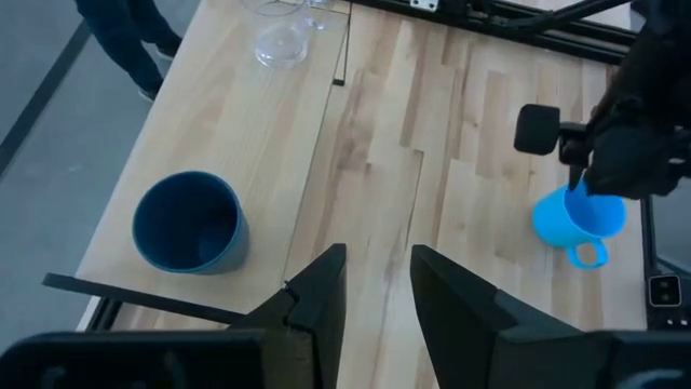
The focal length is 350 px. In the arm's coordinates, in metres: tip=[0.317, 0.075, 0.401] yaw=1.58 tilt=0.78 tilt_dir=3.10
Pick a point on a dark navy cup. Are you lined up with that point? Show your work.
Dark navy cup: at (190, 231)
Where the gripper would land if lowered straight down: (341, 334)
Error right in the picture ≈ -0.150 m
Error up in the picture ≈ 0.079 m
Picture right, in the arm's axes = (cos(yaw), sin(yaw)) = (cos(1.58), sin(1.58)) = (-0.009, 1.000)
Picture up, in the arm's axes = (-sin(yaw), cos(yaw)) = (-1.000, -0.009)
Move = error right × picture right + error up × picture up = -0.150 × (-0.009, 1.000) + 0.079 × (-1.000, -0.009) = (-0.078, -0.151) m
New position = tip + move = (0.317, 0.075) + (-0.078, -0.151) = (0.239, -0.076) m
Length of the move = √((-0.078)² + (-0.151)²) = 0.170 m
Lined up (within 0.02 m)? 0.170 ≥ 0.02, so no
